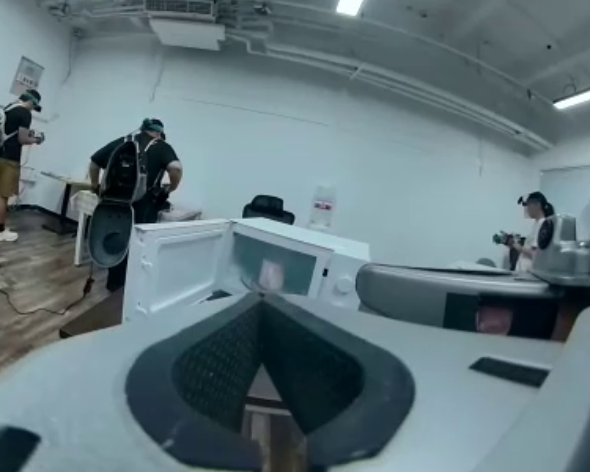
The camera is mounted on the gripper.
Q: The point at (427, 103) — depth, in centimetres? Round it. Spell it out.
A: Two hundred ninety-eight centimetres.
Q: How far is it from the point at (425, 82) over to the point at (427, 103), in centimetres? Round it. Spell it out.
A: Sixty-nine centimetres.
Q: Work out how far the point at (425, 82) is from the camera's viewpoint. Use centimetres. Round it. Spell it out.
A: Two hundred thirty-eight centimetres.
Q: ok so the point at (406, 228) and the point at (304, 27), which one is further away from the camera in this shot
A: The point at (406, 228).
